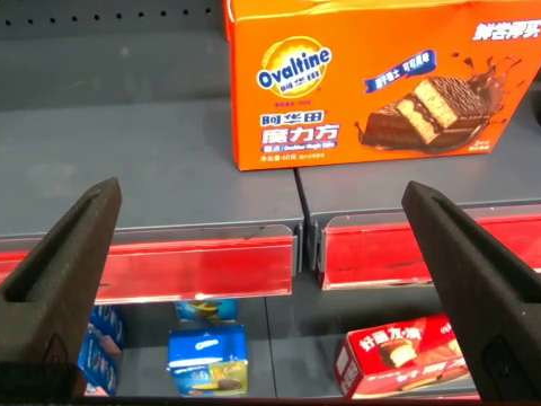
distance from the big orange carton at (x=387, y=86) to the red price rail at (x=161, y=265) is roughly 0.169 m
The difference in camera distance, pixel (x=108, y=25) minus the red price rail at (x=161, y=265), is 0.182 m.
Measured from the camera, the farther of the big orange carton at (x=387, y=86) and pixel (x=118, y=378) is pixel (x=118, y=378).
Seen from the camera, pixel (x=521, y=56) lies at a depth of 0.214 m.
A string stretched from pixel (x=519, y=245) to pixel (x=355, y=190) would measure 0.103 m.
Depth-wise, of pixel (x=205, y=197) and pixel (x=306, y=372), the nearer is pixel (x=205, y=197).
